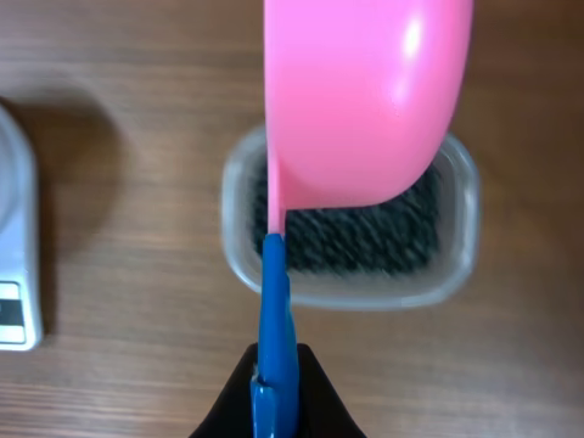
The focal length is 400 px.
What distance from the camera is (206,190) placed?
1.074 ft

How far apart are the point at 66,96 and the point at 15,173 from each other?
0.08 metres

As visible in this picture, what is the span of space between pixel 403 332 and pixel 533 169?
16.8 cm

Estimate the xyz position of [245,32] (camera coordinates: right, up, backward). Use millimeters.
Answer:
(-38, 152, -318)

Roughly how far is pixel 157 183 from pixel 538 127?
311 mm

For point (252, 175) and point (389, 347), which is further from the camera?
point (389, 347)

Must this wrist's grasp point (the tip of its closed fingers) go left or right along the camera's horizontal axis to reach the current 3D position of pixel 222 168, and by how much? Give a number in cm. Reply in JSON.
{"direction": "left", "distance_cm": 5.5}

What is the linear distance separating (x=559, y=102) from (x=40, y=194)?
17.06 inches

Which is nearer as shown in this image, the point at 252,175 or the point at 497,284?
the point at 252,175

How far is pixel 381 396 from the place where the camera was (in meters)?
0.33

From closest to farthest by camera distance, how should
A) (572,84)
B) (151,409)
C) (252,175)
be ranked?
1. (252,175)
2. (572,84)
3. (151,409)

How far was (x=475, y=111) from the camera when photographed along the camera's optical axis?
0.32 metres

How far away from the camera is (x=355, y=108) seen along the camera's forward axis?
9.0 cm

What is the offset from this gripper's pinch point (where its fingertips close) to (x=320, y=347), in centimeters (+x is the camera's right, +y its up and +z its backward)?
(2.7, -7.3, -23.8)

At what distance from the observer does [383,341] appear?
33.1 cm

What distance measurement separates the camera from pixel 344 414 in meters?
0.06

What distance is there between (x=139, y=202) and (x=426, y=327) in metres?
0.26

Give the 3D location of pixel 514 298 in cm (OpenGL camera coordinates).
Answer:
(18.1, -6.5, -32.5)

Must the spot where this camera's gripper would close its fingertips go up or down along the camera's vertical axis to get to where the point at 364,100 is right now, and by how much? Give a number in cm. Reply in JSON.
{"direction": "up", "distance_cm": 6.1}

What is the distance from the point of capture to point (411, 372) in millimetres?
332

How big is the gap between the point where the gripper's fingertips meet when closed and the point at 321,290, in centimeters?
17.5

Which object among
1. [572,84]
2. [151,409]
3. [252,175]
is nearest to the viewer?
[252,175]

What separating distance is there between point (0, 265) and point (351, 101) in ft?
1.12

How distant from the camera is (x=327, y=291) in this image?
266 millimetres

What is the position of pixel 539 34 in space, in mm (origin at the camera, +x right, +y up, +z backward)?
(194, 145, -312)

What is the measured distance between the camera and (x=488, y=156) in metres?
0.32
